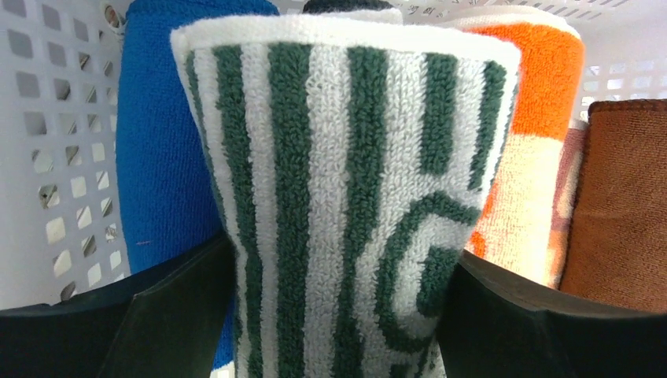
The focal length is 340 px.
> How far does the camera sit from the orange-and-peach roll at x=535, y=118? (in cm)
16.9 centimetres
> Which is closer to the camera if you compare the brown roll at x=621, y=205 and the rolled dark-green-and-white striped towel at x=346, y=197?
The rolled dark-green-and-white striped towel
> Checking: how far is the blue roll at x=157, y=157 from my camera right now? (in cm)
12.9 centimetres
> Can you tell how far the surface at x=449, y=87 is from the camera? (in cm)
7.5 centimetres
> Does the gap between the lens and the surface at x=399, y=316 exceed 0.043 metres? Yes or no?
Yes
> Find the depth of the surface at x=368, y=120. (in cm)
7.6 centimetres
